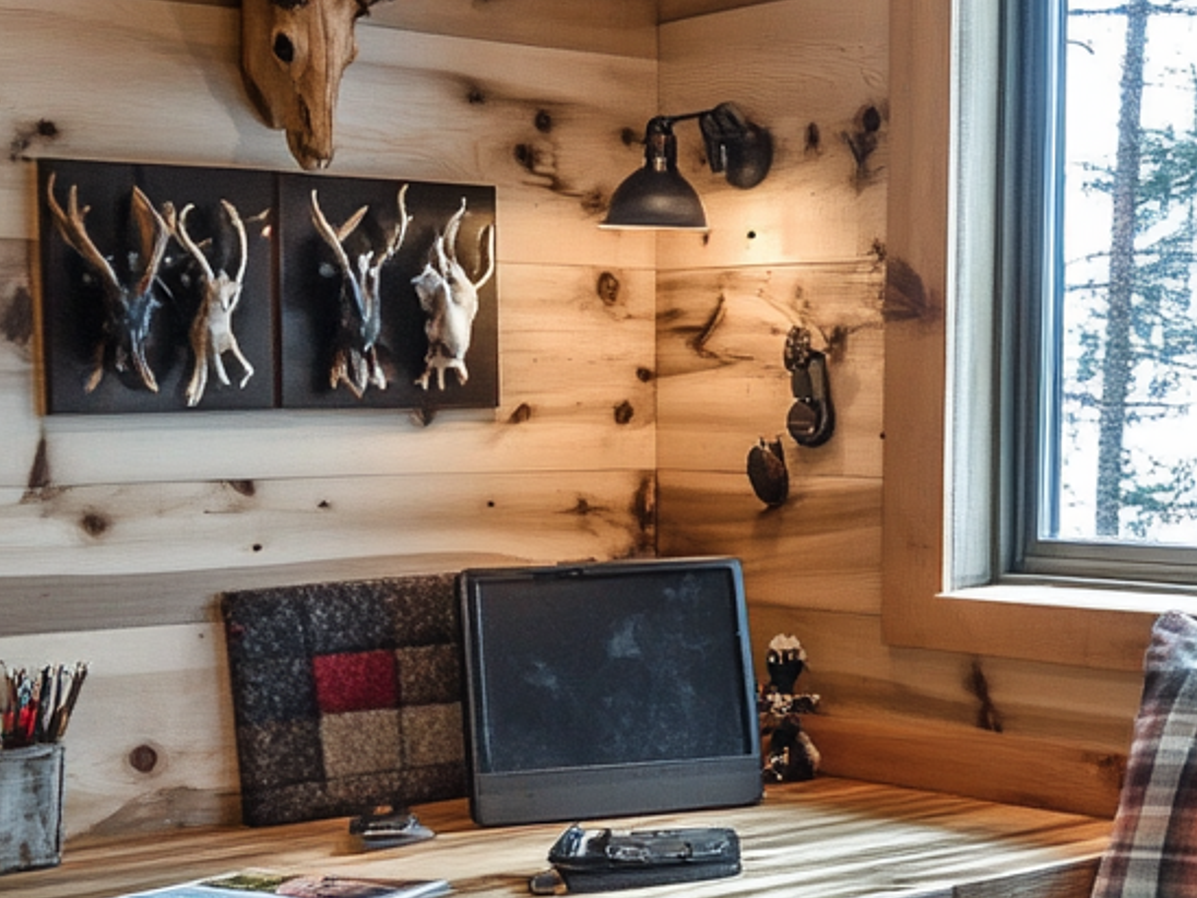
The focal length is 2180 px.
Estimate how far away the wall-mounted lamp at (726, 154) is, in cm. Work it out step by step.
Endpoints: (604, 225), (769, 132)
Physical size ≈ 26.3 cm
Size in the image = √((769 − 604)² + (225 − 132)²) = 189 px
Depth = focal length × physical size / size in the image = 2180 × 26.3 / 189 = 303.4 cm
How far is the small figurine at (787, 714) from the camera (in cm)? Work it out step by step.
Endpoints: (787, 634), (789, 782)
Physical size ≈ 20.6 cm
Size in the image = √((789 − 787)² + (782 − 634)²) = 148 px
Depth = focal length × physical size / size in the image = 2180 × 20.6 / 148 = 303.4 cm
